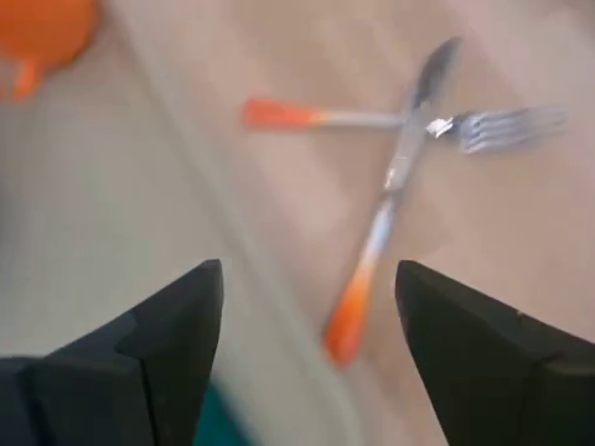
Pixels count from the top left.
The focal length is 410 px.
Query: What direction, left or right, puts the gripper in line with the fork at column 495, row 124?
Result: Right
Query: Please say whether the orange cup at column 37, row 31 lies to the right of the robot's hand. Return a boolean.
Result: False
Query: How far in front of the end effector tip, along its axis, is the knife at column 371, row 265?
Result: 13.8 cm
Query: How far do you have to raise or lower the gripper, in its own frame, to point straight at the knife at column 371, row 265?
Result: 6.3 cm down
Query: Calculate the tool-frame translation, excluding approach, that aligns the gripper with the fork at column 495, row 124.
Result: 14.2 cm right; 2.0 cm up
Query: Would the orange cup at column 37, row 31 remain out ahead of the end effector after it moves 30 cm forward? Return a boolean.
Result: False
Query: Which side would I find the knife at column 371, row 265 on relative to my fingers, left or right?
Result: Right
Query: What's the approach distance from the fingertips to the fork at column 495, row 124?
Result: 18.4 cm
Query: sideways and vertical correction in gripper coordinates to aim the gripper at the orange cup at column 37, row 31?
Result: 15.5 cm left; 7.8 cm up
